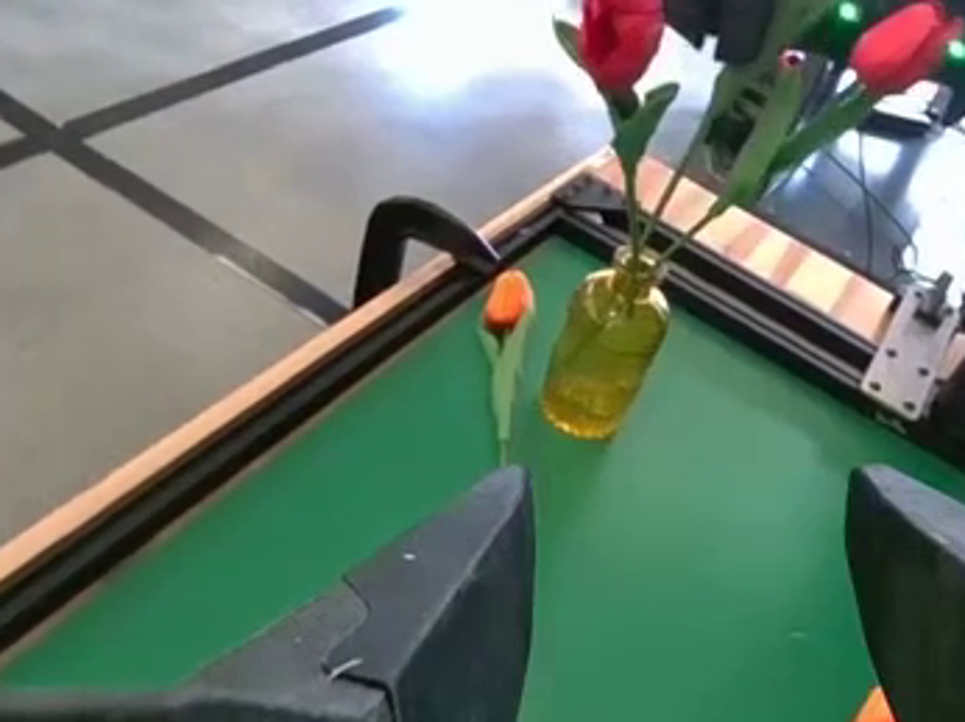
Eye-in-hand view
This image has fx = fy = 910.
The yellow vase is approximately 5.8 cm in width.
From the lens, the yellow vase is about 55.2 cm away.
